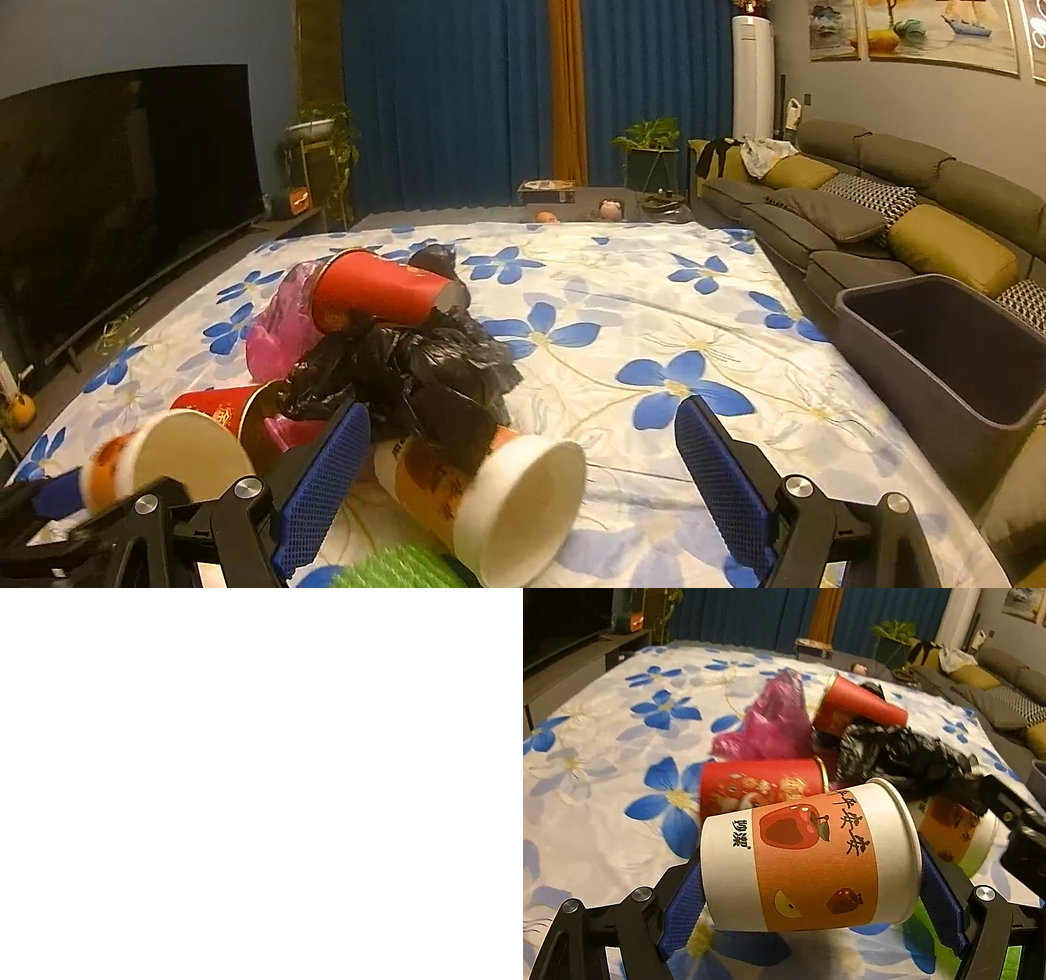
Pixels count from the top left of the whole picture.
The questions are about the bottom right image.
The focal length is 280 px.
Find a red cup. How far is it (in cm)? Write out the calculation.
Pixel: (763, 787)
Edges: (699, 795), (820, 763)
Size in pixels = √((820 − 699)² + (795 − 763)²) = 125 px
True size ≈ 8.3 cm
Depth = focal length × true size / size in pixels = 280 × 8.3 / 125 = 18.6 cm
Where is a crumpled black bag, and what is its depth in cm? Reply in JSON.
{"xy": [900, 755], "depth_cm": 20.8}
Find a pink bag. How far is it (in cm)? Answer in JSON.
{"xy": [772, 722], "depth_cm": 24.3}
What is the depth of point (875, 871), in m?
0.093
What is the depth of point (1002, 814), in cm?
12.4
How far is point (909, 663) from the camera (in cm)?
254.6
